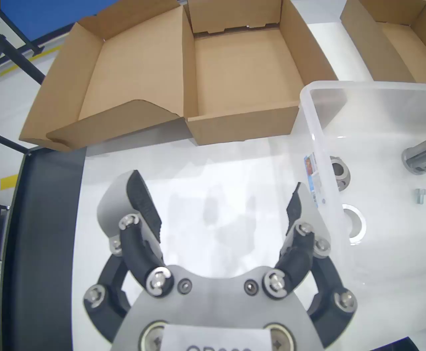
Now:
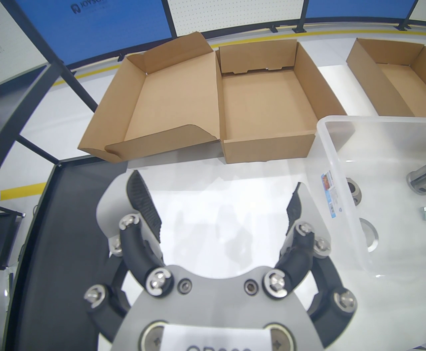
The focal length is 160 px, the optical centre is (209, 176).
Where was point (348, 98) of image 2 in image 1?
[341, 62]
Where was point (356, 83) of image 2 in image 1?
[350, 44]
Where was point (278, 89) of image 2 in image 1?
[261, 52]
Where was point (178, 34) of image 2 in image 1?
out of view
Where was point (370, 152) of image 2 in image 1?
[363, 125]
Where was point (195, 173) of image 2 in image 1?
[163, 158]
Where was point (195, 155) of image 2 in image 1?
[163, 136]
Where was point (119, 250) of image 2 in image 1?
on the gripper
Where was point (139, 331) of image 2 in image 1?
on the gripper
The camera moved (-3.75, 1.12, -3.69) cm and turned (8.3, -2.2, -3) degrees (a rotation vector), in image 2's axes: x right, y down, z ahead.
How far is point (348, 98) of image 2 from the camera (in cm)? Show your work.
Same point in image 1: (341, 62)
Lens distortion: too large to triangulate
Depth by eye ≈ 34.7 cm
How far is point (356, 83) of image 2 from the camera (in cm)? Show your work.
Same point in image 1: (350, 44)
Lens distortion: too large to triangulate
Depth by eye ≈ 36.5 cm
